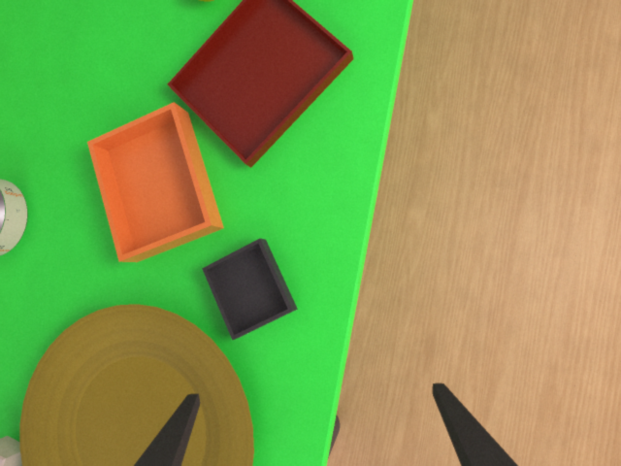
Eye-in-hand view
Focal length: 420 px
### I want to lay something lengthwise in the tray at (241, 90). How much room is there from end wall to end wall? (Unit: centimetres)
13.4

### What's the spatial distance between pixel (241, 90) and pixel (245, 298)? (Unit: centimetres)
20.1

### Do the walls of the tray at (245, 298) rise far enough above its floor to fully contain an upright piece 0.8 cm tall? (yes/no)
Yes.

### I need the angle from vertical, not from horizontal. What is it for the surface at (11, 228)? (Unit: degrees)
0

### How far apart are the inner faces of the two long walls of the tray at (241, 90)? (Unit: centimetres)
11.3

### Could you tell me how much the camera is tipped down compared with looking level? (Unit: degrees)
77

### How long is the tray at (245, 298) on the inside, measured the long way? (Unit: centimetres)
6.4

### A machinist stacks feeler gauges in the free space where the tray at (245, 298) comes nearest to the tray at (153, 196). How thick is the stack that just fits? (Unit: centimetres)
2.9

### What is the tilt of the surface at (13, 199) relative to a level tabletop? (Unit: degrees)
90

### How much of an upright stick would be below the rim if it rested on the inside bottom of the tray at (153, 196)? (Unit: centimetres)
2.2

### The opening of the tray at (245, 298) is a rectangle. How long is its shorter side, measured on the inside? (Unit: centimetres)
5.5

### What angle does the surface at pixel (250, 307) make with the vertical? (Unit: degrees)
90

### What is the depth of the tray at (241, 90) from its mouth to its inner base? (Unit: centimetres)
1.1

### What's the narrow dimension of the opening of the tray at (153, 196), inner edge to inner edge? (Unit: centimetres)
8.8

